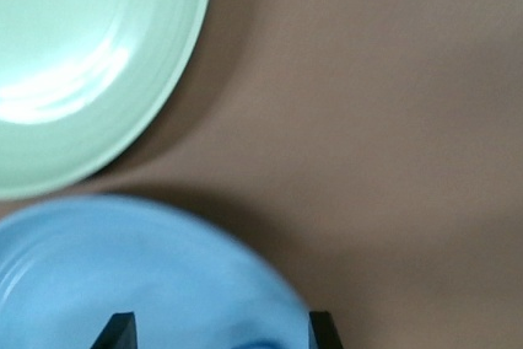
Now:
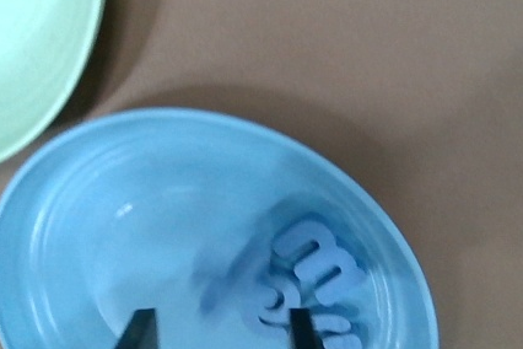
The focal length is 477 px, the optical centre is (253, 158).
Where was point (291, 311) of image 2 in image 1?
on the gripper
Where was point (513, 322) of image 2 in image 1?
out of view
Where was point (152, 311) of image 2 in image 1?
on the gripper
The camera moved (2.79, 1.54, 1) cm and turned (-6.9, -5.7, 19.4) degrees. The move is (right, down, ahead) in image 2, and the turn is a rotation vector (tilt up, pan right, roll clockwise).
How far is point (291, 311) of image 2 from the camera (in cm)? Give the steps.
In image 1: it moves with the camera, so can't triangulate
Depth ≈ 15.2 cm
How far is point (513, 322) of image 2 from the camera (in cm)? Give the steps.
In image 1: out of view, so can't triangulate
Depth ≈ 19.9 cm
